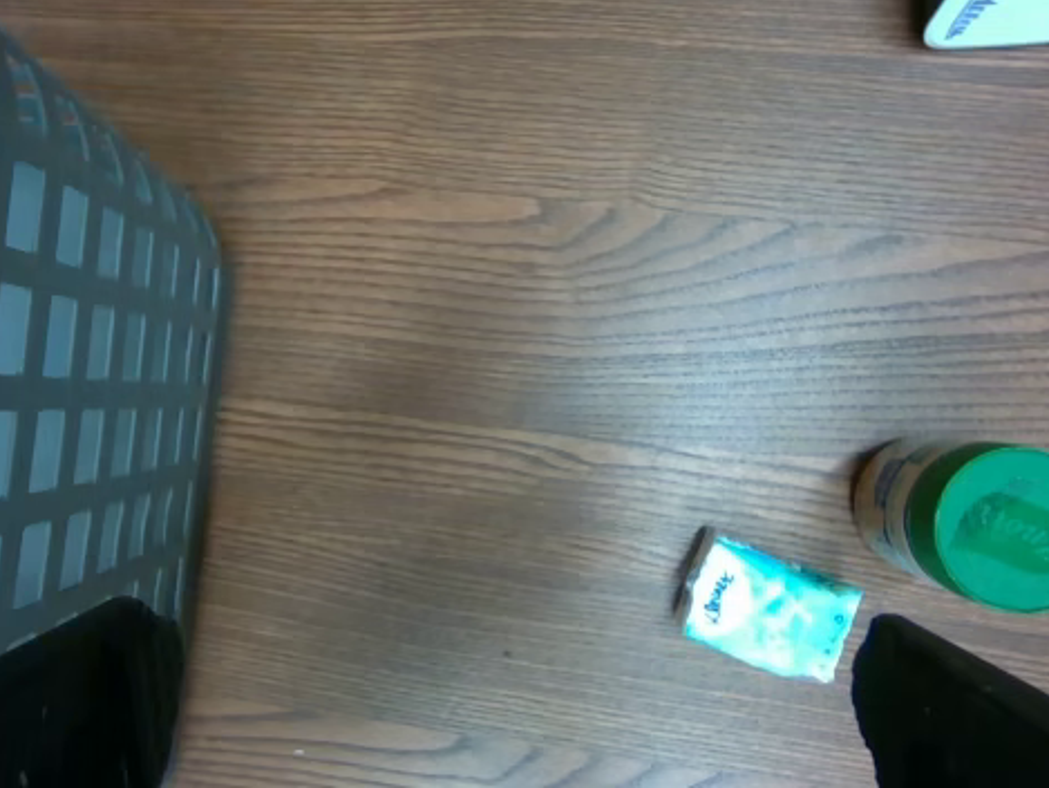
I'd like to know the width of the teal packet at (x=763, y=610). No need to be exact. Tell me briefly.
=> I'd estimate 5 cm.
